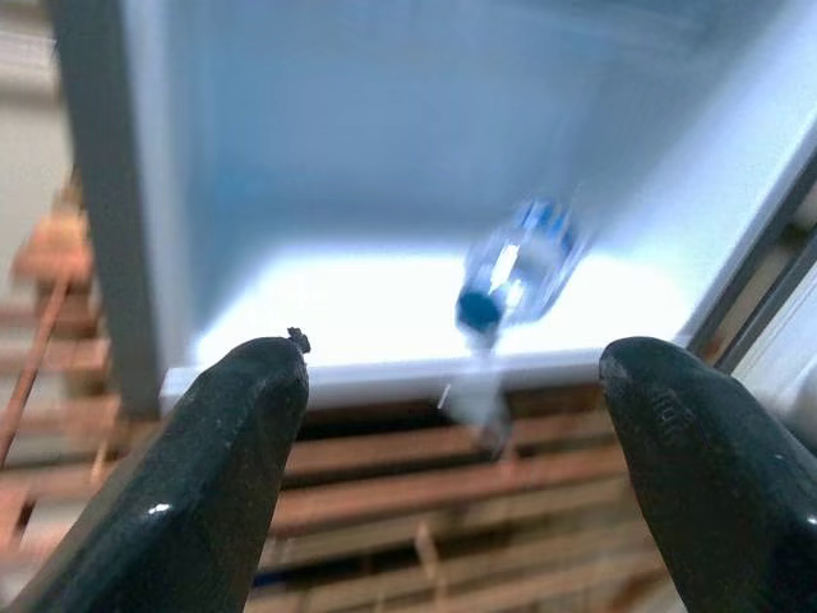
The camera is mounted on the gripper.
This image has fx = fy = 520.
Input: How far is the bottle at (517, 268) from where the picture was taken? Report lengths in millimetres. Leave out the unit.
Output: 360
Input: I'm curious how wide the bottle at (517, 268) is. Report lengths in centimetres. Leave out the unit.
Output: 6.7
